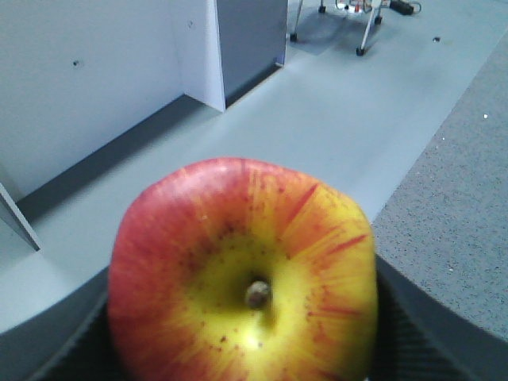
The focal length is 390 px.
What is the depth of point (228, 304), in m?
0.069
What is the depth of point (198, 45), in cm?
205.4
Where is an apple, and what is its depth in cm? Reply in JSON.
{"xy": [238, 278], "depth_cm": 7.4}
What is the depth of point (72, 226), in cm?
167.9
